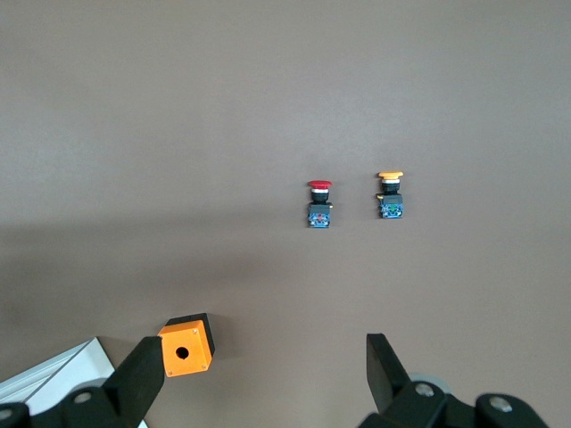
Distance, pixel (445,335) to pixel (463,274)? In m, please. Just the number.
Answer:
0.120
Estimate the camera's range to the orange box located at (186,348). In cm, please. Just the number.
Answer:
56.8
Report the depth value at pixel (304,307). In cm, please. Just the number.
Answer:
62.5
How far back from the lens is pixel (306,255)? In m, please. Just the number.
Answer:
0.611
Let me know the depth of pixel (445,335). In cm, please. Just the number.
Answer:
63.2
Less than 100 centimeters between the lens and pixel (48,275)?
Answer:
Yes
